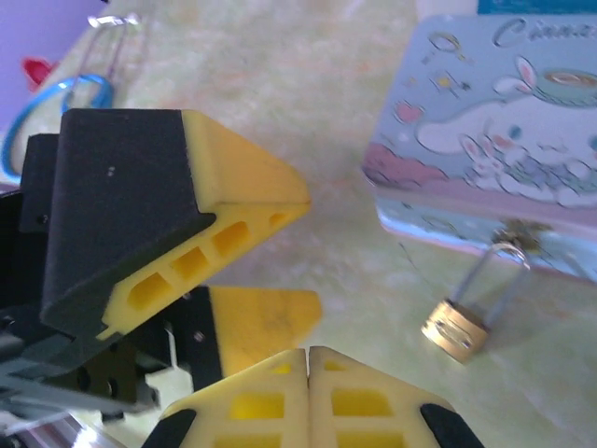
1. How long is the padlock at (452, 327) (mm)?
72 mm
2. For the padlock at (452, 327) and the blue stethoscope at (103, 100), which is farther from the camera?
the blue stethoscope
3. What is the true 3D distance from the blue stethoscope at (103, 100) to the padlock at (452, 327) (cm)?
43.5 cm
